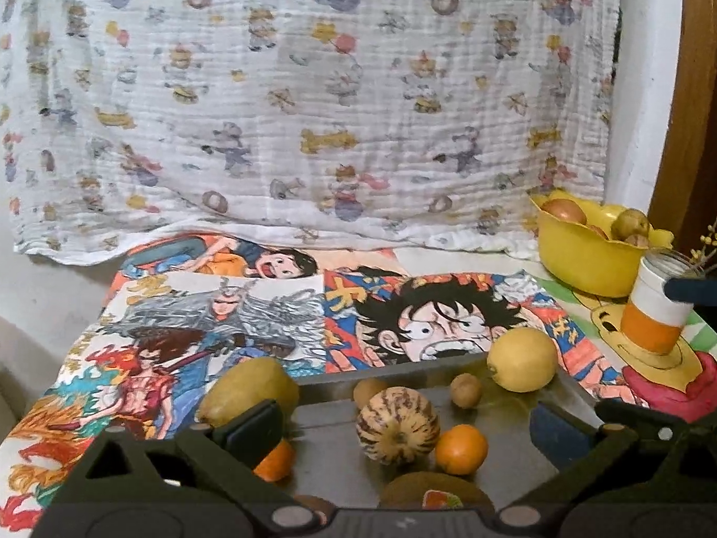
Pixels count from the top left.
**The striped melon located at (398, 427) width?**
5.0 cm

**How far into the scene is the striped melon located at (398, 427), counting from the camera?**
22.8 cm

**Now find how far the striped melon located at (398, 427) is from the lemon located at (523, 356).**
12.8 cm

**The lemon located at (523, 356) is how far from the camera?**
30.2 cm

